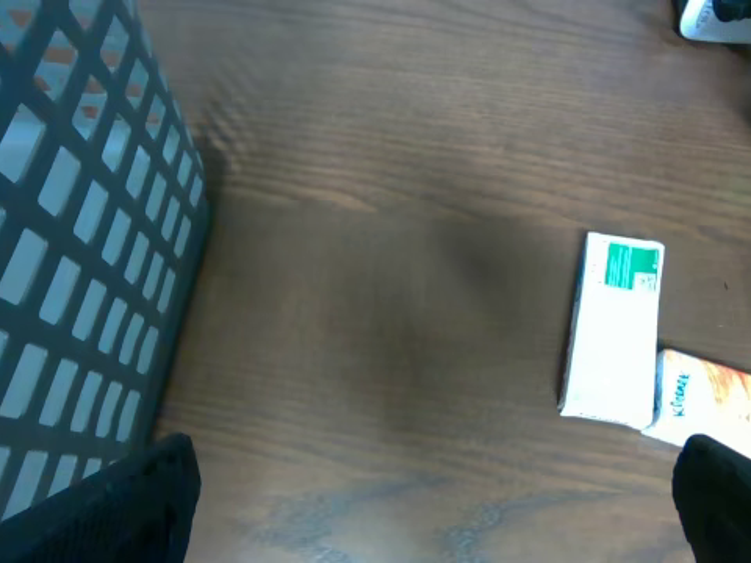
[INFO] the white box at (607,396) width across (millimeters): 52
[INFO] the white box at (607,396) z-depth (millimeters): 300
